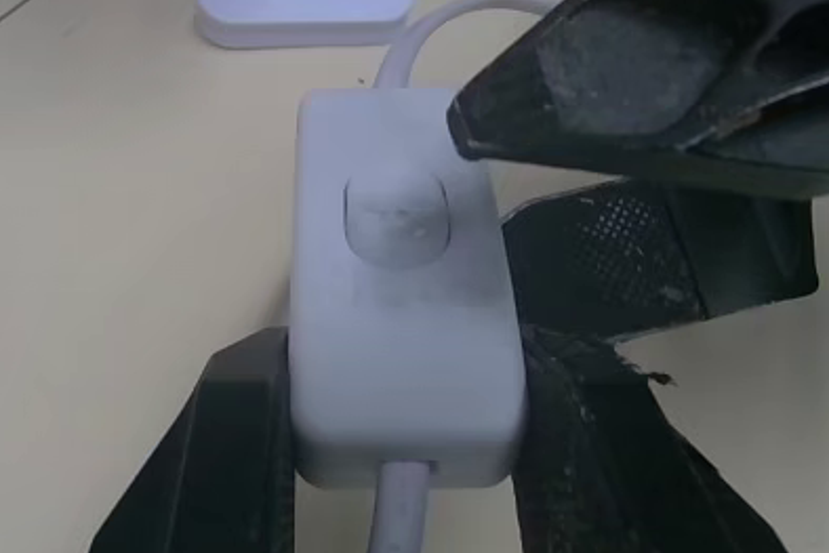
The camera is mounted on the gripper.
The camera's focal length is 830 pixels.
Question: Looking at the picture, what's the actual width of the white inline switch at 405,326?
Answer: roughly 23 mm

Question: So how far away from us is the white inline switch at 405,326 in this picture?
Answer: Maybe 85 mm.

